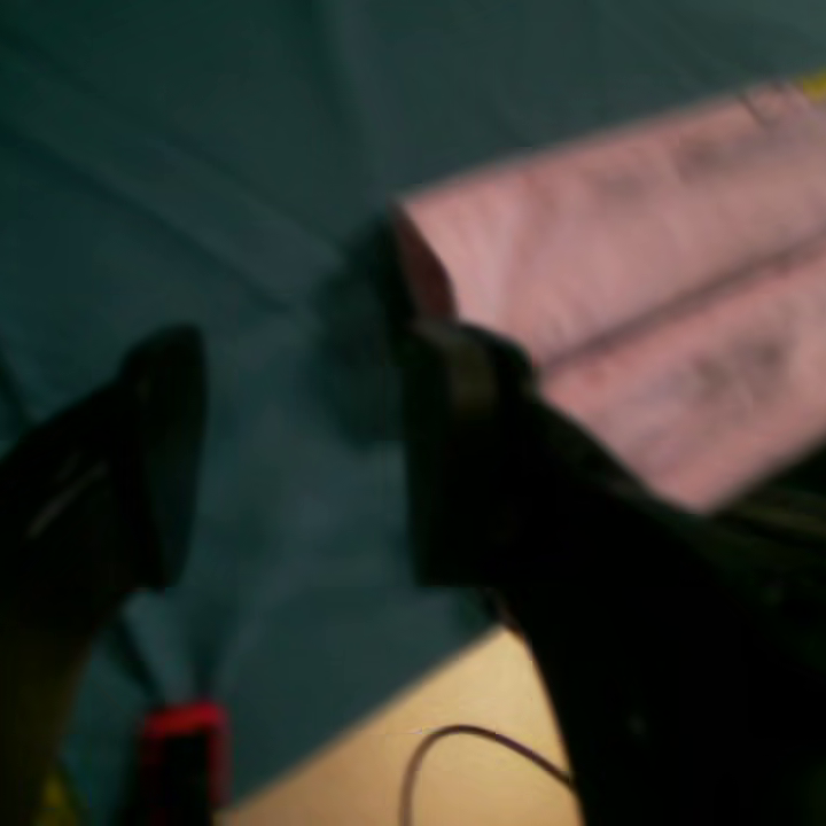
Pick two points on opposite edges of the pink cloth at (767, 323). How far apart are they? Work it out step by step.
Actual size ≈ 19.8 cm
Endpoints: (705, 107), (804, 452)
Apparent size = √((804 - 705)² + (452 - 107)²) = 359 px
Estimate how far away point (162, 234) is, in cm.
21.6
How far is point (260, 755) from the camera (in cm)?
25.4
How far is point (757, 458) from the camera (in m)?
0.341
